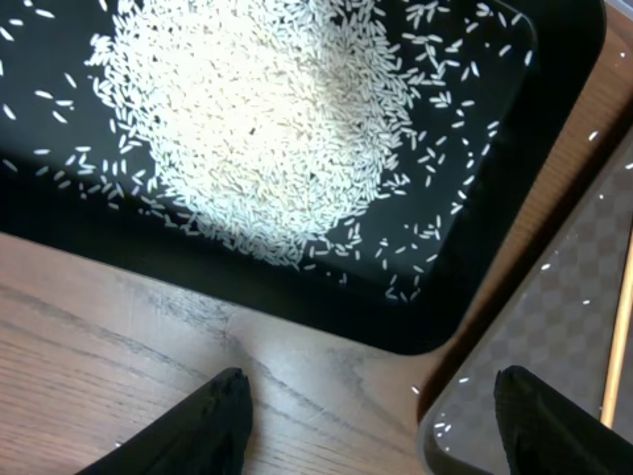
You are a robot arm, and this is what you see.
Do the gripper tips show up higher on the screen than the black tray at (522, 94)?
no
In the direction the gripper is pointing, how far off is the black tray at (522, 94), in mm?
161
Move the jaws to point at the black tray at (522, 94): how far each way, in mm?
80 to the right, 42 up
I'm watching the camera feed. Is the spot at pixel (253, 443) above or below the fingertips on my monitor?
below
